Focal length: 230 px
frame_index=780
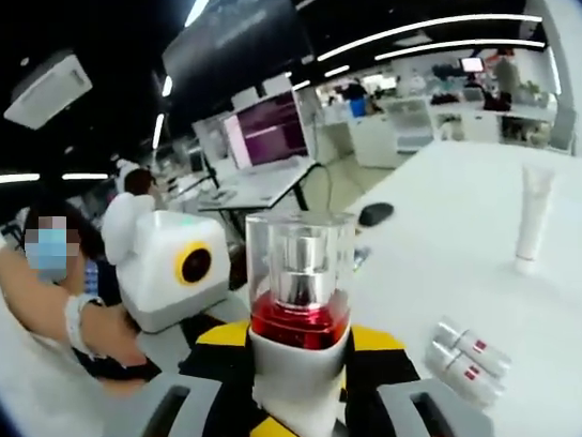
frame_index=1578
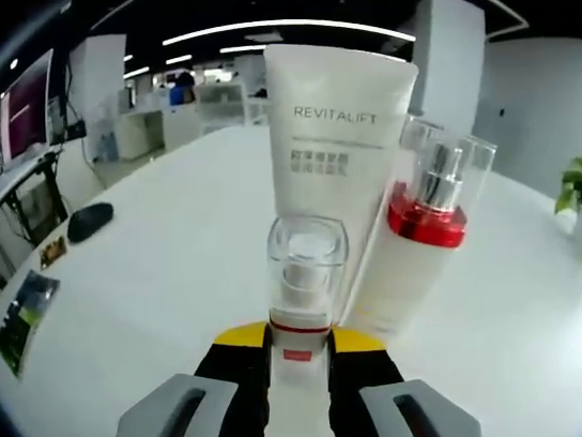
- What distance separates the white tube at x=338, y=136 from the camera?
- 0.08 metres or so.
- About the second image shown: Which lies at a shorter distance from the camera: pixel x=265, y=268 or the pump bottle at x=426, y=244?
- The closer one is the pump bottle at x=426, y=244.
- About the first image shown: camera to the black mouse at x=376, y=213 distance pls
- I'd say 0.53 metres.
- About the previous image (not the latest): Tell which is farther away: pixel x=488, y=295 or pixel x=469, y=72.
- Pixel x=469, y=72 is further.
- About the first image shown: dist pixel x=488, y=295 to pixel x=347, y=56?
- It's about 5.10 metres.
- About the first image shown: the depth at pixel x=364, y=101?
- I'd estimate 2.61 metres.
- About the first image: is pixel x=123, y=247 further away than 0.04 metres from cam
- Yep.
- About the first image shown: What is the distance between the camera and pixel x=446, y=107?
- About 1.91 metres from the camera.
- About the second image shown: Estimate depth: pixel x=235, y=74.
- That's 3.82 metres.
